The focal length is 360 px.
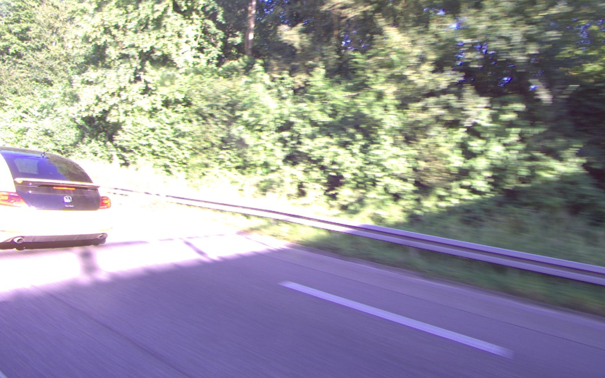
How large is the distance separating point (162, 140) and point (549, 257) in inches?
645

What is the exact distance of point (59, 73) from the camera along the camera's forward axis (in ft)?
103

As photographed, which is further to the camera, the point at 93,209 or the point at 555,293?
the point at 555,293

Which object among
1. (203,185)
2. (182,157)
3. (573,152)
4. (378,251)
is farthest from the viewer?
(182,157)

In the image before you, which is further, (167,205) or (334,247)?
(167,205)

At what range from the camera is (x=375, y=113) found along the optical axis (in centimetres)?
1145

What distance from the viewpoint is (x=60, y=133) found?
2336 centimetres

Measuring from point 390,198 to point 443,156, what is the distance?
6.56ft

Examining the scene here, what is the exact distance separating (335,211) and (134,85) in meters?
16.4

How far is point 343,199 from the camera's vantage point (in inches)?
494

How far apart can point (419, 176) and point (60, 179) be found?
9143 mm

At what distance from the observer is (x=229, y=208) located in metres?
11.2

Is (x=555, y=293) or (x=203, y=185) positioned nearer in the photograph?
(x=555, y=293)

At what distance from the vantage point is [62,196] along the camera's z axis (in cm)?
503

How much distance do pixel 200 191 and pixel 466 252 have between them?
34.3 feet

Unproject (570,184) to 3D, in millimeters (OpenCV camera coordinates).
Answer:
(7130, -111, 9299)

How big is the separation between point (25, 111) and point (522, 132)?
31.1m

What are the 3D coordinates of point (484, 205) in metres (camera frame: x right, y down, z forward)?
(5.10, 0.45, 9.97)

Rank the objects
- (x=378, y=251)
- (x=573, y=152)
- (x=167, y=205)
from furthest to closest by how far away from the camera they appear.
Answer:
(x=167, y=205) > (x=573, y=152) > (x=378, y=251)

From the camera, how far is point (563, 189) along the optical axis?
923cm

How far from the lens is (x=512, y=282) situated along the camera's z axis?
665cm

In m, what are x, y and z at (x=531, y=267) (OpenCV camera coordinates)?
(4.31, 1.42, 6.63)

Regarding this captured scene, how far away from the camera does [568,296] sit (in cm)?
617
